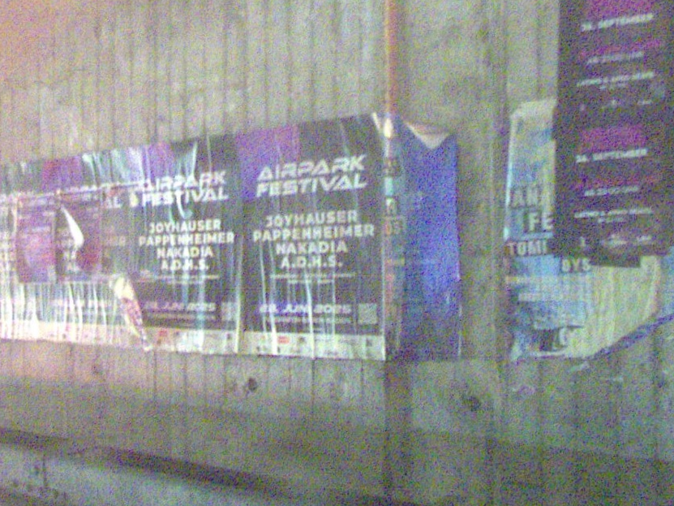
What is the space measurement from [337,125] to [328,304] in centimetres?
62

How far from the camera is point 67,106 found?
11.9 feet

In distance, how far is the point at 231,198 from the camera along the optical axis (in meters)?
3.18

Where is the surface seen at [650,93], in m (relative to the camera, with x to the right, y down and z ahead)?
(0.85, -0.43, 2.50)

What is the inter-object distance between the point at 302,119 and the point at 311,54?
23 centimetres

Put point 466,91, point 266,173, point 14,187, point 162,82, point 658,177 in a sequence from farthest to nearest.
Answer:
point 14,187 → point 162,82 → point 266,173 → point 466,91 → point 658,177

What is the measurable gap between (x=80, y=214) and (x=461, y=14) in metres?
1.78

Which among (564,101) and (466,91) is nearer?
(564,101)

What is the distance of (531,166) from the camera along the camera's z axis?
267 cm

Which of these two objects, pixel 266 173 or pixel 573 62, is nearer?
pixel 573 62

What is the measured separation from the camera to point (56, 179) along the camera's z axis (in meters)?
3.64

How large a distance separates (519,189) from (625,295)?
0.43m

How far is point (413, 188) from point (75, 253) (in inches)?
63.8

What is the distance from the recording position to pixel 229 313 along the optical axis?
313 centimetres

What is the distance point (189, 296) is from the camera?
10.6 feet

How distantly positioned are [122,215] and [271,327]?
90cm

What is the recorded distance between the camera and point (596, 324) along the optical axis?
8.34 ft

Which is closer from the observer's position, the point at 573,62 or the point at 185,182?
the point at 573,62

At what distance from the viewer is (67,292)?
358 cm

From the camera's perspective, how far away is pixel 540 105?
8.67 ft

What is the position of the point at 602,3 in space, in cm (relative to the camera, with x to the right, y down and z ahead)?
(74, -70, 256)

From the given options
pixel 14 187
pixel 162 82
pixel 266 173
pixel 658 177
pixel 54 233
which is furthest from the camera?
pixel 14 187

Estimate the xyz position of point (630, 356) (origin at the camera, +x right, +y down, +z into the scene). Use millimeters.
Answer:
(803, 284, 2496)
